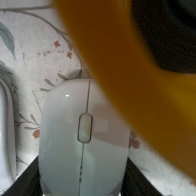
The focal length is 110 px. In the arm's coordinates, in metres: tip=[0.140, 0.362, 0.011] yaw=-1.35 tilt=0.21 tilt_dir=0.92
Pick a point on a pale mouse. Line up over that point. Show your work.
Pale mouse: pixel (83, 135)
Spot straight below the gripper: (84, 153)
Error right in the image ≈ 0.003 m
Error up in the image ≈ 0.035 m
Image right, in the arm's axes = (cos(yaw), sin(yaw)) = (cos(-1.35), sin(-1.35)) = (0.219, -0.976)
Image up, in the arm's axes = (-sin(yaw), cos(yaw)) = (0.976, 0.219)
Move = error right * image right + error up * image up = 0.003 * (0.219, -0.976) + 0.035 * (0.976, 0.219) = (0.035, 0.005) m
New position = tip + move = (0.140, 0.362) + (0.035, 0.005) = (0.175, 0.367) m
Length of the move = sqrt(0.035^2 + 0.005^2) = 0.035 m
Already lined up (within 0.02 m)? 0.035 >= 0.02, so no
